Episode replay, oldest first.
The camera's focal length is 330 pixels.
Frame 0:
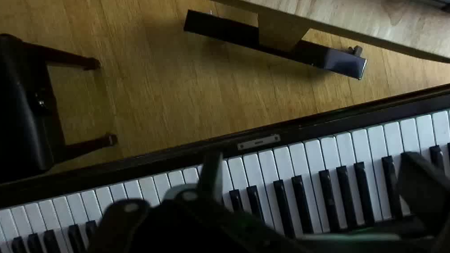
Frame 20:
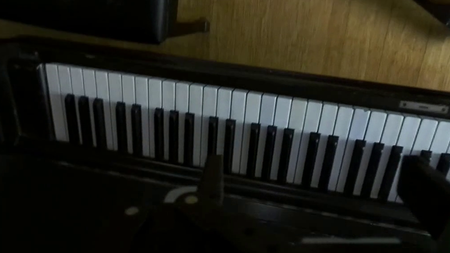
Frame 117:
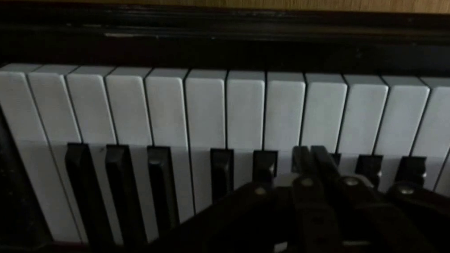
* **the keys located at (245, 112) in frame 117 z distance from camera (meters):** 0.196
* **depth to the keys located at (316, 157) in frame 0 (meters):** 0.480
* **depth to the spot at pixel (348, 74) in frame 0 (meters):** 1.060
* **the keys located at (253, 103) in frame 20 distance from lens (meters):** 0.510
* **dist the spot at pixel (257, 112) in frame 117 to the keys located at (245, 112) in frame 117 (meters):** 0.007
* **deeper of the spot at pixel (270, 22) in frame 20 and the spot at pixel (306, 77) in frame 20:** spot at pixel (270, 22) in frame 20
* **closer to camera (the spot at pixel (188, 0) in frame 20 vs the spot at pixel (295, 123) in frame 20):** spot at pixel (295, 123) in frame 20
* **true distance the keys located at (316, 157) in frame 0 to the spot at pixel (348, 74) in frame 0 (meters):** 0.677
